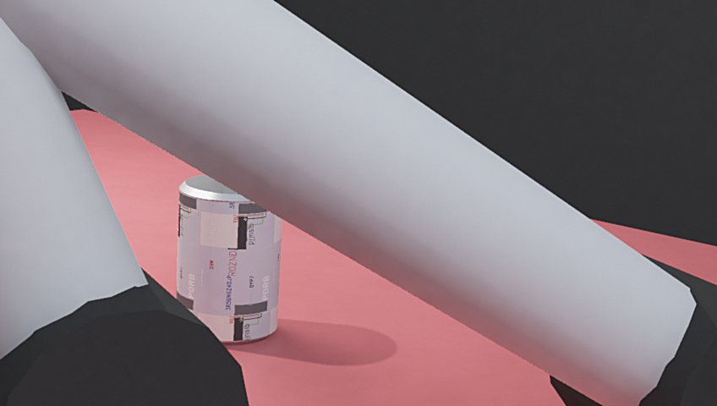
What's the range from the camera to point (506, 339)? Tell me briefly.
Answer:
Somewhere near 0.58 metres.
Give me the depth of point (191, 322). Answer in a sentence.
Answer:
I'd estimate 0.47 metres.
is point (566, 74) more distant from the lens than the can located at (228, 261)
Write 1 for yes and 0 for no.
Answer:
1
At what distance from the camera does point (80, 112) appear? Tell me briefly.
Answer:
Approximately 1.79 metres.
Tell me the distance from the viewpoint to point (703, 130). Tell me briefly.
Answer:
About 3.73 metres from the camera.
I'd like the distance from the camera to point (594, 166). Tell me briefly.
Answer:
3.89 metres from the camera.
